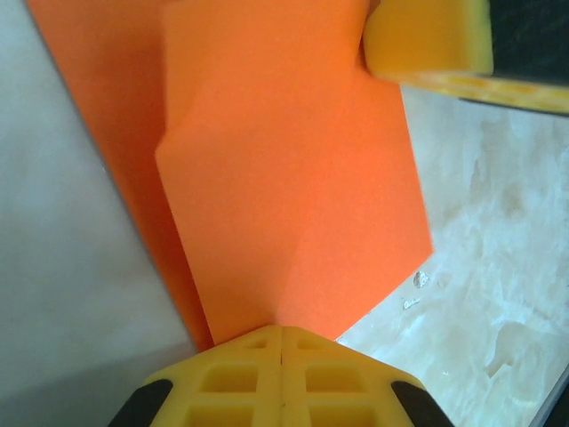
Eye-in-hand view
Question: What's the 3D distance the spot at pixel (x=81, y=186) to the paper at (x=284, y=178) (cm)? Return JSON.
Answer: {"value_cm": 4.7}

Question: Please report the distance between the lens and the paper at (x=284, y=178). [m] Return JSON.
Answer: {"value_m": 0.091}

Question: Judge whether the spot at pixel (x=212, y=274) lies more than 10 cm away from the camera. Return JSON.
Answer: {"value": false}

